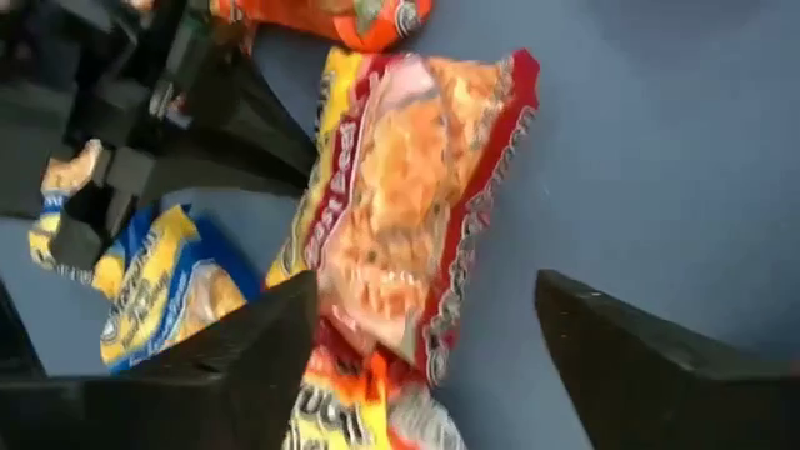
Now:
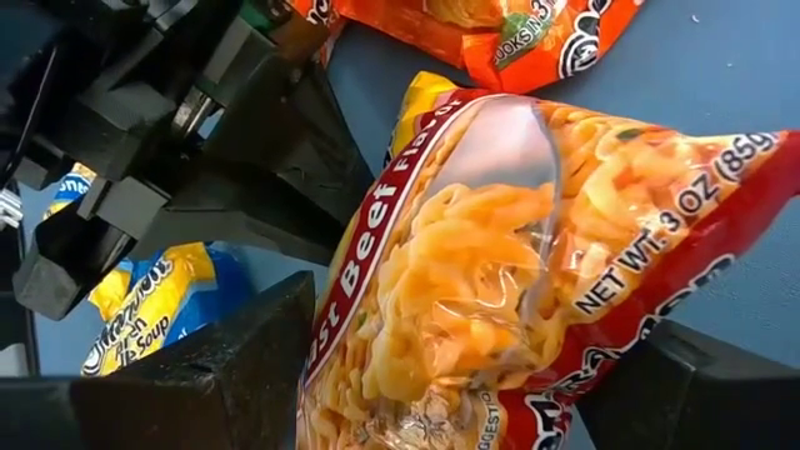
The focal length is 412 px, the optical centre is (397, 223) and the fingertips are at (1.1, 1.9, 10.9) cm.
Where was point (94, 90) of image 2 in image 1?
[101, 85]
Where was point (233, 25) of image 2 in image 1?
[179, 31]
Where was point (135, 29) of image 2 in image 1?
[119, 43]
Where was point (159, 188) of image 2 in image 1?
[148, 152]
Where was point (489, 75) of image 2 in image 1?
[357, 41]
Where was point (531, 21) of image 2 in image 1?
[373, 1]
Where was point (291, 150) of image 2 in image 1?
[240, 110]
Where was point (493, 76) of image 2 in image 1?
[359, 41]
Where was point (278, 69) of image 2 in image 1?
[215, 55]
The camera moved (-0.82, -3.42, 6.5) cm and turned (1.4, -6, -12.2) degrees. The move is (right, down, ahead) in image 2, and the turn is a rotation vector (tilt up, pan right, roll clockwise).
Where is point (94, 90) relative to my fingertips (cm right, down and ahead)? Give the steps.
Same point in image 1: (101, 85)
Lens distortion: small
Corrected for the turn = (101, 85) rotated by (-1.4, 6, 12.2) degrees = (195, 53)
Disparity in x = 195 - 94 = 101 px
Pixels from centre = 195 - 397 = -202 px
Depth = (focal length * move right - pixels from centre * move ahead) / disparity = (412 * (-0.82) - (-202) * 6.5) / 101 = (-337.84 - (-1313)) / 101 = 975.16 / 101 = 9.7 cm
Right of the camera ~ -7.3 cm
Down from the camera ~ -3.2 cm
From the fingertips = (right, down, depth) - fingertips = (-7.3, -3.2, 9.7) - (1.1, 1.9, 10.9) = (-8.4, -5.1, -1.2) cm
Between the fingers? no
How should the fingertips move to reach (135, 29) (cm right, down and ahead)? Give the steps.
Same point in image 1: (119, 43)
Lens distortion: small
Corrected for the turn = (119, 43) rotated by (-1.4, 6, 12.2) degrees = (219, 18)
Disparity in x = 219 - 135 = 84 px
Pixels from centre = 219 - 397 = -178 px
Depth = (focal length * move right - pixels from centre * move ahead) / disparity = (412 * (-0.82) - (-178) * 6.5) / 84 = (-337.84 - (-1157)) / 84 = 819.16 / 84 = 9.8 cm
Right of the camera = (x - centre x) * depth / focal length = (135 - 397) * 9.8 / 412 = -6.2 cm
Down from the camera = (y - centre y) * depth / focal length = (29 - 223) * 9.8 / 412 = -4.6 cm
From the fingertips = (right, down, depth) - fingertips = (-6.2, -4.6, 9.8) - (1.1, 1.9, 10.9) = (-7.3, -6.5, -1.1) cm
Between the fingers? no
